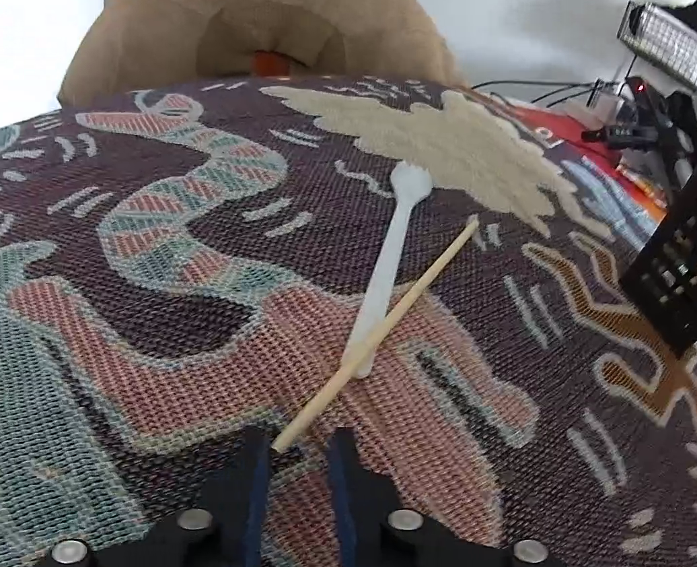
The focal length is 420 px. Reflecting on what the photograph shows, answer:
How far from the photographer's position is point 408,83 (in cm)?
44.3

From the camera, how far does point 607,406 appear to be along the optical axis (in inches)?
6.65

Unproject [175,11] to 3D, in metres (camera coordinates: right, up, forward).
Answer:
(-0.213, 0.376, 0.434)

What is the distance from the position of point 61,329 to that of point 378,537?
136 mm

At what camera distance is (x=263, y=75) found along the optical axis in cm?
52.7

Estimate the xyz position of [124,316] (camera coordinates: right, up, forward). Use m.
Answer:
(-0.086, -0.011, 0.142)

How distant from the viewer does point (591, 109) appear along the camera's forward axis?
61.0 cm

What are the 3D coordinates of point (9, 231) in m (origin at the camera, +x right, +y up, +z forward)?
(-0.171, 0.033, 0.159)

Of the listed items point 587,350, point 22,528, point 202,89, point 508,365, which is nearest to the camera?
point 22,528

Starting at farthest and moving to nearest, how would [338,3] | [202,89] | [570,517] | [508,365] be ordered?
[338,3]
[202,89]
[508,365]
[570,517]

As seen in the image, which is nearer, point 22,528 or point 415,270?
point 22,528

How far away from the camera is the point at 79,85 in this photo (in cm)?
41.5

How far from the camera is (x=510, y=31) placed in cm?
88.7

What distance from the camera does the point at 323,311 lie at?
16.6 centimetres

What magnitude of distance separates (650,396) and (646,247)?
0.335 ft

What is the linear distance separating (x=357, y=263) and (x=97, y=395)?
0.413ft

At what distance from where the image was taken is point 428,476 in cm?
12.7

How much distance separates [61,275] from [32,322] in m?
0.03

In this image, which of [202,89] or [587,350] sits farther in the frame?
[202,89]

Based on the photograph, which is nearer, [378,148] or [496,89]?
[378,148]

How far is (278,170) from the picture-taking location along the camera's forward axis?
23.7 cm

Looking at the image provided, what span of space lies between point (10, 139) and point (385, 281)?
0.962 feet

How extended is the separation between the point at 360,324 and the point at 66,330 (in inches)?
4.58
